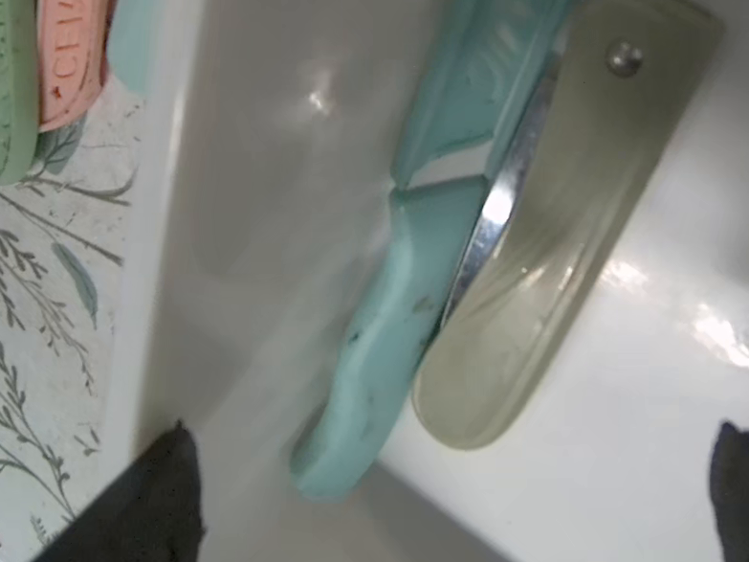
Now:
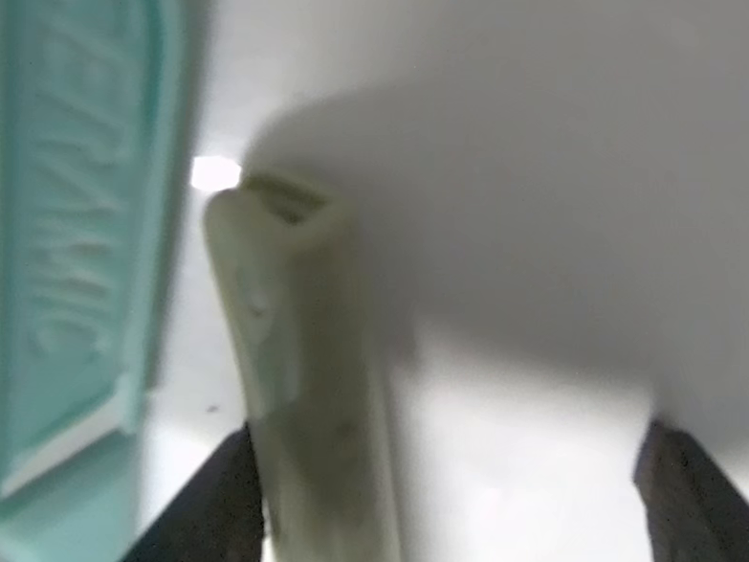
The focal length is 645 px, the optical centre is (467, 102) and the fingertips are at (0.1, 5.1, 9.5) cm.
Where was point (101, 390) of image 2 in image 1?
[485, 131]
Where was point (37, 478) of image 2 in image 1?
[431, 184]
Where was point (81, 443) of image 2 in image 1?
[459, 175]
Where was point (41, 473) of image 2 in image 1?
[434, 182]
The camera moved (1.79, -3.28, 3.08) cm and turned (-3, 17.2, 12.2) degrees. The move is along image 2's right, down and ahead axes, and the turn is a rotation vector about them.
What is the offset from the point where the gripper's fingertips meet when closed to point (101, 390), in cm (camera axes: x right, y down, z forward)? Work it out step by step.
In image 1: (485, 131)
Lens distortion: small
With the camera's turn undone = (485, 131) rotated by (3, -17.2, -12.2) degrees = (291, 114)
Parallax in y = 114 - 390 = -276 px
Pixels from centre = 114 - 102 = 12 px
Depth = (focal length * move down - pixels from centre * move ahead) / parallax = (645 * (-3.28) - 12 * 3.08) / (-276) = (-2115.6 - 36.96) / (-276) = -2152.56 / (-276) = 7.8 cm
Right of the camera: about -4.4 cm
Down from the camera: about 3.3 cm
Offset = (right, down, depth) - fingertips = (-4.4, 3.3, 7.8) - (0.1, 5.1, 9.5) = (-4.5, -1.8, -1.7) cm
Would the fingertips close on that exact spot? no
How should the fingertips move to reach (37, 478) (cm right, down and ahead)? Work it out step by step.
In image 1: (431, 184)
Lens distortion: small
With the camera's turn undone = (431, 184) rotated by (3, -17.2, -12.2) degrees = (246, 181)
Parallax in y = 181 - 478 = -297 px
Pixels from centre = 181 - 102 = 79 px
Depth = (focal length * move down - pixels from centre * move ahead) / parallax = (645 * (-3.28) - 79 * 3.08) / (-297) = (-2115.6 - 243.32) / (-297) = -2358.92 / (-297) = 7.9 cm
Right of the camera: about -5.3 cm
Down from the camera: about 4.3 cm
Offset = (right, down, depth) - fingertips = (-5.3, 4.3, 7.9) - (0.1, 5.1, 9.5) = (-5.4, -0.8, -1.6) cm
Would the fingertips close on that exact spot? no
